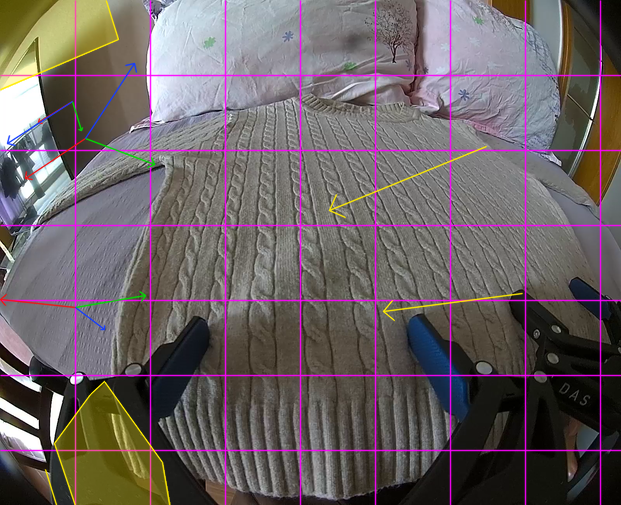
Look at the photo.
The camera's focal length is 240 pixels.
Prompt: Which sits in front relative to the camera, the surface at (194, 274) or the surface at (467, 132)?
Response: The surface at (194, 274).

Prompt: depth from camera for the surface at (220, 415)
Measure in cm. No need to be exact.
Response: 8 centimeters.

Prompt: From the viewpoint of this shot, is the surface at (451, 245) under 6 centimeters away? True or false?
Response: False.

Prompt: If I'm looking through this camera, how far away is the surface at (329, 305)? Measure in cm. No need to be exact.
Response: 12 centimeters.

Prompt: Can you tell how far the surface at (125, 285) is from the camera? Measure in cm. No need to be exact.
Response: 12 centimeters.

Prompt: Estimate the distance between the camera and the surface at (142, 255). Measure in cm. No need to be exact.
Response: 13 centimeters.

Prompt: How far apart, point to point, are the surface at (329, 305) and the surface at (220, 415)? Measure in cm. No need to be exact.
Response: 8 centimeters.

